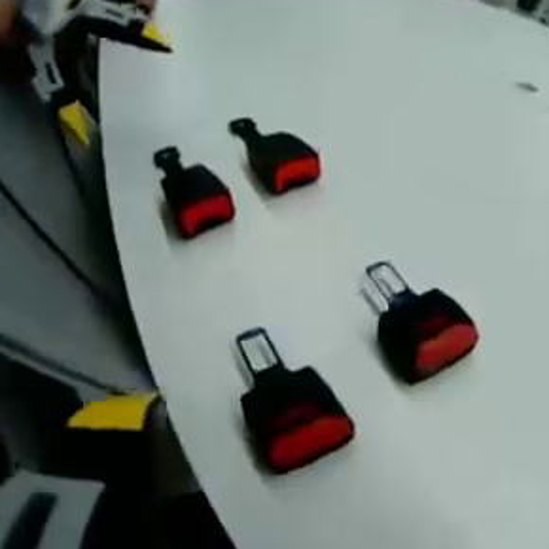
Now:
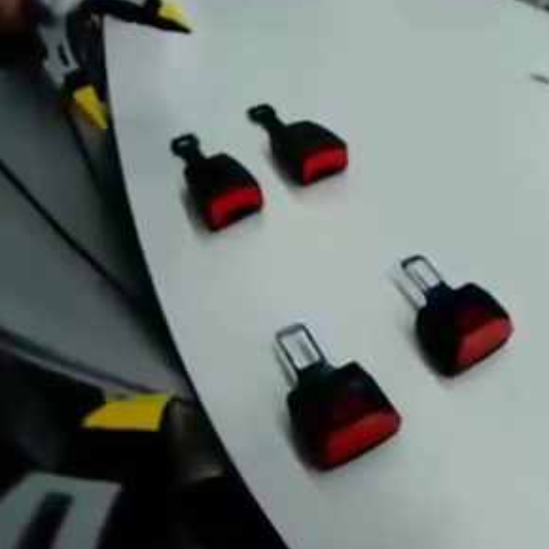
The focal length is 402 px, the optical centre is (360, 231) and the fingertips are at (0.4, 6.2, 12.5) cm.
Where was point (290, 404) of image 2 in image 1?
[244, 406]
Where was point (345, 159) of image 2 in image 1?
[317, 169]
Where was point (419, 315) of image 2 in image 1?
[380, 321]
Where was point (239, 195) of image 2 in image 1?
[210, 204]
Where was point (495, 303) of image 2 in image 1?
[459, 309]
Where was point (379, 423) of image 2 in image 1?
[332, 427]
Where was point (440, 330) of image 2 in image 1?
[400, 336]
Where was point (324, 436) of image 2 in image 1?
[277, 439]
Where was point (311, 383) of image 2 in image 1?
[266, 386]
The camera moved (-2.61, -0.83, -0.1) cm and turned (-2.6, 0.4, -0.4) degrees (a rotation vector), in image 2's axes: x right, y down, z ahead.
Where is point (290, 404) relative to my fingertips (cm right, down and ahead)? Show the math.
Same point in image 1: (244, 406)
Lens distortion: too large to triangulate
Estimated depth ≈ 20.0 cm
Right of the camera ≈ -3.8 cm
Down from the camera ≈ 9.3 cm
From the fingertips = (right, down, depth) - fingertips = (-3.8, 9.3, 20.0) - (0.4, 6.2, 12.5) = (-4.2, 3.1, 7.5) cm
Between the fingers? no
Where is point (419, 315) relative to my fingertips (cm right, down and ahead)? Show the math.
Same point in image 1: (380, 321)
Lens distortion: small
With the camera's turn undone = (380, 321) rotated by (2.6, -0.4, 0.4) degrees = (376, 302)
Shift in x = 376 - 419 = -43 px
Pixels from centre = 376 - 360 = 16 px
Depth = (focal length × move right - pixels from centre × move ahead) / shift = (402 × (-2.61) - 16 × (-0.1)) / (-43) = (-1049.22 - (-1.6)) / (-43) = -1047.62 / (-43) = 24.4 cm
Right of the camera = (x - centre x) × depth / focal length = (419 - 360) × 24.4 / 402 = 3.6 cm
Down from the camera = (y - centre y) × depth / focal length = (315 - 231) × 24.4 / 402 = 5.1 cm
From the fingertips = (right, down, depth) - fingertips = (3.6, 5.1, 24.4) - (0.4, 6.2, 12.5) = (3.2, -1.1, 11.9) cm
Between the fingers? no
